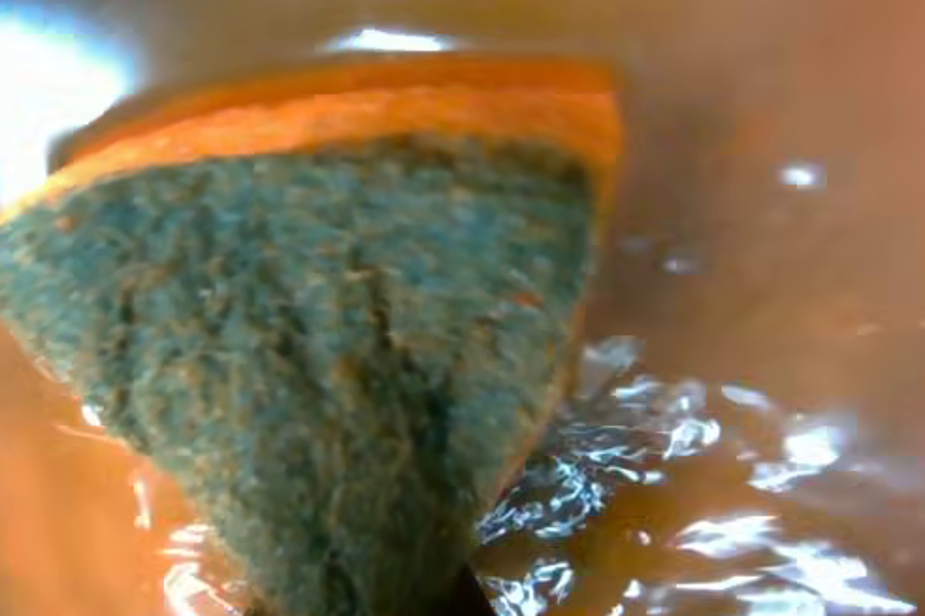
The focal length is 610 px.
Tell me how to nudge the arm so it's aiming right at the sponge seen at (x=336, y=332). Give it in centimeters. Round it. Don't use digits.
Zero centimetres to the left, then four centimetres up.
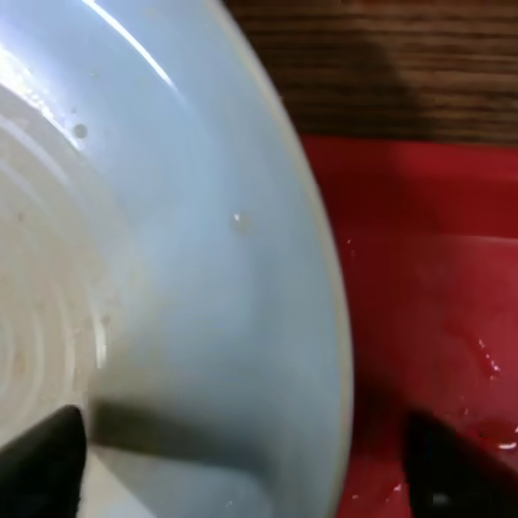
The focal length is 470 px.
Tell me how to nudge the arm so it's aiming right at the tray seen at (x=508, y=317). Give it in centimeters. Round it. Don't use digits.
Five centimetres to the right, then two centimetres up.
